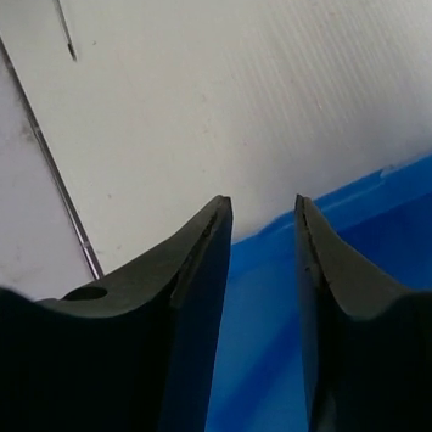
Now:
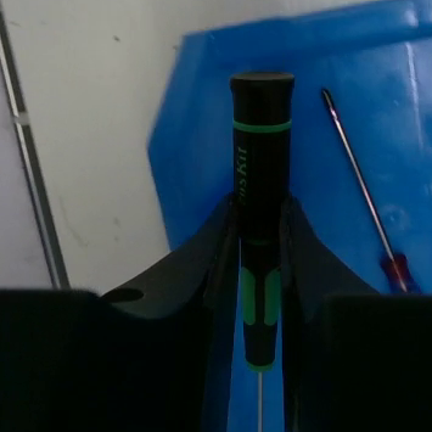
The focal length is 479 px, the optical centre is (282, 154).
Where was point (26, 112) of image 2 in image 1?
hidden
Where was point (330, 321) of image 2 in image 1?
on the gripper
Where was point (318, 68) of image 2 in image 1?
hidden
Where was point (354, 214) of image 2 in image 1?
hidden
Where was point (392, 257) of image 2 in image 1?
out of view
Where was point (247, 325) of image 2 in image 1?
moved
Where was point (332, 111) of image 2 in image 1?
hidden
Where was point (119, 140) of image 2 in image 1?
hidden
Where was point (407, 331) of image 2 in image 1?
on the gripper
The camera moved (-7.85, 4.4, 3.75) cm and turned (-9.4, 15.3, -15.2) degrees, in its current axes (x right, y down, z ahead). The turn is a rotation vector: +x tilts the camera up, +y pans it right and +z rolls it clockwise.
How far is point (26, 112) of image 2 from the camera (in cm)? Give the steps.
In image 1: hidden, so can't triangulate
Estimated depth ≈ 28.5 cm
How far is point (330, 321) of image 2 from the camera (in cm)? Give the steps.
In image 1: it moves with the camera, so can't triangulate
Estimated depth ≈ 3.6 cm
